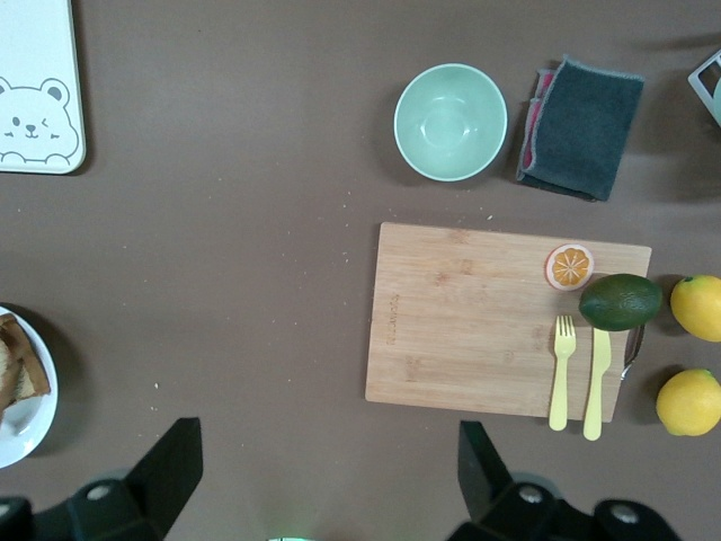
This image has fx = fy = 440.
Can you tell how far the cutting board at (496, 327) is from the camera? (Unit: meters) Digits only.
0.547
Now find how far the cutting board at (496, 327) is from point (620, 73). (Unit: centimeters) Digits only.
32.0
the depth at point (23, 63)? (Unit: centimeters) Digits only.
51.5
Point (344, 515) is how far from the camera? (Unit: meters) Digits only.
0.635
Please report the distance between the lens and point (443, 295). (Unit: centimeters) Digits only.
54.0
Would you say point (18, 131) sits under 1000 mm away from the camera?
Yes
